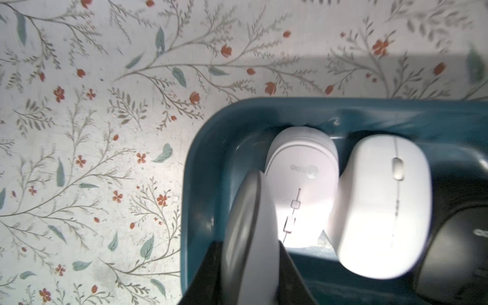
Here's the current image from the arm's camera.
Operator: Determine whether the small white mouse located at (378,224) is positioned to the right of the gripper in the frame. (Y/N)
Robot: Y.
